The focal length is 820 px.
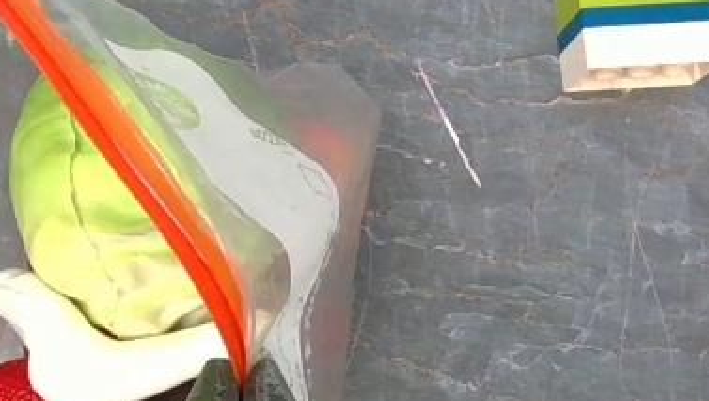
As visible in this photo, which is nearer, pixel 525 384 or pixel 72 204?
pixel 72 204

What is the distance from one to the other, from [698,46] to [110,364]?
298 mm

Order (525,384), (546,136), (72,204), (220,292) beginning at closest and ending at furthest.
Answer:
(220,292) < (72,204) < (525,384) < (546,136)

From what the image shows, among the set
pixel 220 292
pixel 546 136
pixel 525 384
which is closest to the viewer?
pixel 220 292

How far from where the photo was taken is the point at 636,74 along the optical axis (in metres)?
0.40

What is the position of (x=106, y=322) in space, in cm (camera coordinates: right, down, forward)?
(-7.5, 3.7, 23.7)

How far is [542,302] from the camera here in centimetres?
39.1

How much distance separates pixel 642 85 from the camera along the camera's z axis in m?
0.41

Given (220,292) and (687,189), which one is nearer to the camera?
(220,292)

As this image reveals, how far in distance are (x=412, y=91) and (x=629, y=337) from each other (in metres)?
0.15

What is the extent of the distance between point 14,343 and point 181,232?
0.27 meters

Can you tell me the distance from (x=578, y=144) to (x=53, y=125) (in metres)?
0.27

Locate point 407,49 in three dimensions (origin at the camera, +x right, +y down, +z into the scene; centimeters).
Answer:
(2.4, -7.2, 41.2)

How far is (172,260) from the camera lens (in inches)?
8.81

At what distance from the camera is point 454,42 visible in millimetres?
415

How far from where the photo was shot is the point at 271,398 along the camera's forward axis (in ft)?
0.38

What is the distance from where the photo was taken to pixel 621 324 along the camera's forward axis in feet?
1.29

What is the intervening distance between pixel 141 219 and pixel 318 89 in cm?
18.8

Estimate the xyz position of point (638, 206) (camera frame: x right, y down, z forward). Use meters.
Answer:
(0.133, 0.004, 0.406)

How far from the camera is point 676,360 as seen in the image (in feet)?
1.28

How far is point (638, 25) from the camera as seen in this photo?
0.39 metres

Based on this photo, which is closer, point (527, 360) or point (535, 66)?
point (527, 360)
